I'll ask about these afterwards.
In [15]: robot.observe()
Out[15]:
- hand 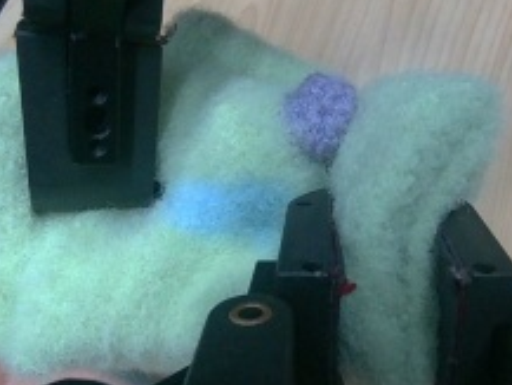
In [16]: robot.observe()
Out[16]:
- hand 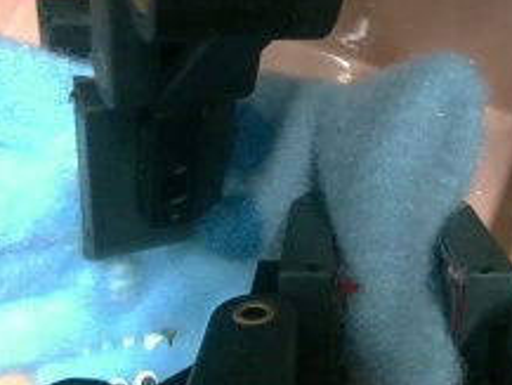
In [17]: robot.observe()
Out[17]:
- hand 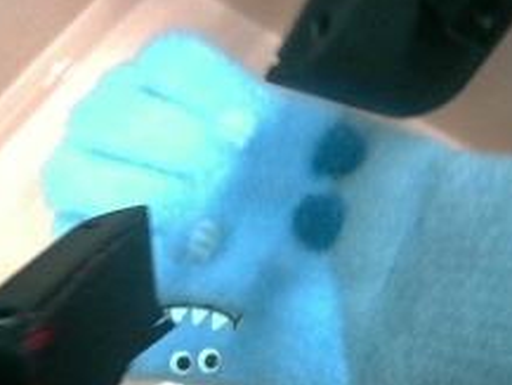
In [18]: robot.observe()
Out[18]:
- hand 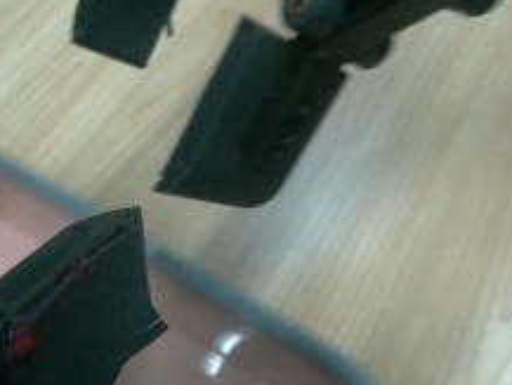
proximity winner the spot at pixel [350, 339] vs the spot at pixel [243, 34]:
the spot at pixel [243, 34]
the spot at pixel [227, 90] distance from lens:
9.6 cm
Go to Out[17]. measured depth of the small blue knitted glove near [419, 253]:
10.8 cm
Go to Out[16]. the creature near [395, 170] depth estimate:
8.3 cm
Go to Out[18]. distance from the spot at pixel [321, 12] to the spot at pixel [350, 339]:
16.1 cm
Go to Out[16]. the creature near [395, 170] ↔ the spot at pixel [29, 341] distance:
7.1 cm
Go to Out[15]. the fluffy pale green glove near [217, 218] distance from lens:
9.5 cm
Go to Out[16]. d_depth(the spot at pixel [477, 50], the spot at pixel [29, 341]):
4.0 cm
